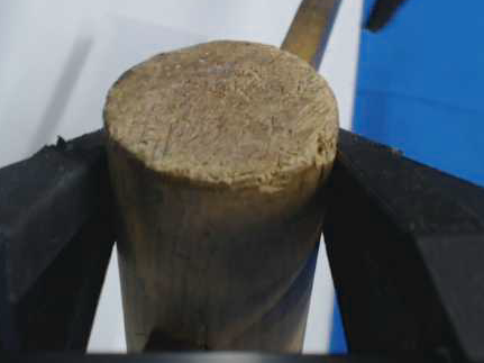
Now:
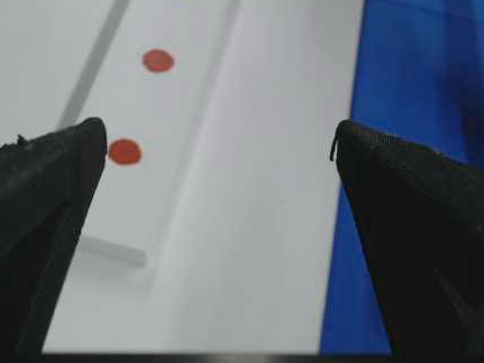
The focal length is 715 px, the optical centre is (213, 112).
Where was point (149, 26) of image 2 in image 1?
hidden
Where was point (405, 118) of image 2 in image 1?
hidden
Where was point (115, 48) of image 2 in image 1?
hidden
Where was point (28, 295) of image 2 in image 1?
on the gripper
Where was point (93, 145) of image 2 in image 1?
on the gripper
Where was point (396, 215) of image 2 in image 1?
on the gripper
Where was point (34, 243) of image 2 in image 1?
on the gripper
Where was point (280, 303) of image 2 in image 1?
out of view
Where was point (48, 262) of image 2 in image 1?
on the gripper
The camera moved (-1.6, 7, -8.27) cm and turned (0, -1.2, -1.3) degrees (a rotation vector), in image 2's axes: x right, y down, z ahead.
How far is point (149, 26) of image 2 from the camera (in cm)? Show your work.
Same point in image 1: hidden, so can't triangulate
Estimated depth ~ 40.6 cm
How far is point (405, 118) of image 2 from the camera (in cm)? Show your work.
Same point in image 1: hidden, so can't triangulate
Estimated depth ~ 42.0 cm
